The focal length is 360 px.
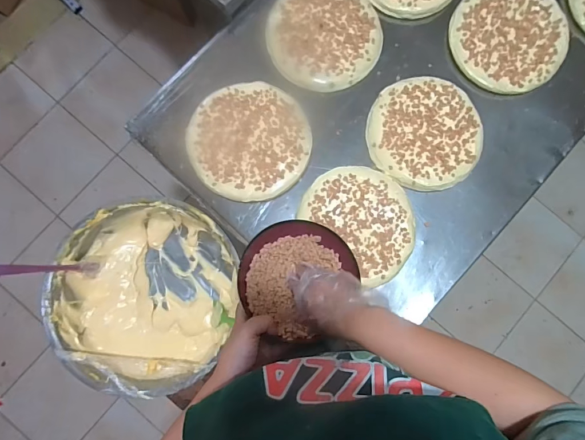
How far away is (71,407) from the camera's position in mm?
1303

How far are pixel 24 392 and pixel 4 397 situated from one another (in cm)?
5.6

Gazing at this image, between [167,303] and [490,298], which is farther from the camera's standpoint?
[490,298]

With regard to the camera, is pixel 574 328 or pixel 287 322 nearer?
pixel 287 322

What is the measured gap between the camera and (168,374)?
702 mm

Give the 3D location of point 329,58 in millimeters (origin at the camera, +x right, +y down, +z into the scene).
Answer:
(66, -272, 629)

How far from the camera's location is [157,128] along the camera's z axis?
65.7 cm

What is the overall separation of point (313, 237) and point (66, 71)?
1.392m

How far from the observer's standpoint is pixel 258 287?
49.7 cm

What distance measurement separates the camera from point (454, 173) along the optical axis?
1.918 feet

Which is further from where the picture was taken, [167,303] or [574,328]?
[574,328]

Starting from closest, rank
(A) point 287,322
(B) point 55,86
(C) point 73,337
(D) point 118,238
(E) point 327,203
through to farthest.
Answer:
(A) point 287,322 → (E) point 327,203 → (C) point 73,337 → (D) point 118,238 → (B) point 55,86

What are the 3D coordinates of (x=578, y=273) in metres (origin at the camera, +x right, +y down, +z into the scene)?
(1.043, 0.194, 1.188)

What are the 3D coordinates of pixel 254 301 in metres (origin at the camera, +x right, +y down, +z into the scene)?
(-0.049, 0.111, 0.485)

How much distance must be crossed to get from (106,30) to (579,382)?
219.8 centimetres

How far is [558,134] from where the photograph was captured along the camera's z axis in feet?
1.955

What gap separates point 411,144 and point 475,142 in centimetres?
10.9

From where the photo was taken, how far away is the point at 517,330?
46.34 inches

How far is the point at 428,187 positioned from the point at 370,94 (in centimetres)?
19.6

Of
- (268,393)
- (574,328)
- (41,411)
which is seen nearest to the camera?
(268,393)

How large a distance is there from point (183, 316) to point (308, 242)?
442 mm

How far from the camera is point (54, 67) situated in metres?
1.464

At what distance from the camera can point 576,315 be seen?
1165mm
